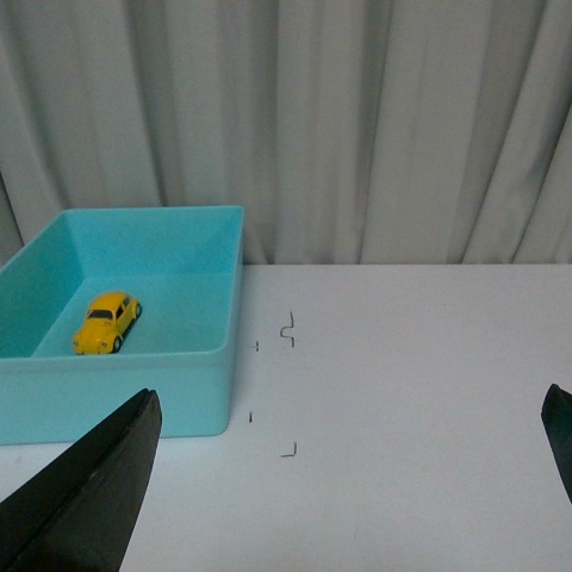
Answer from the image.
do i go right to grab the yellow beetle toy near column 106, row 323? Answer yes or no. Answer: No
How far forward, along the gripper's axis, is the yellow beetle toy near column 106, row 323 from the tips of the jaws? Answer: About 0.330 m along the axis.
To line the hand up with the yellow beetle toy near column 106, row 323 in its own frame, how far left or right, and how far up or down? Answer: The gripper should go 0.208 m to the left and 0.202 m down.
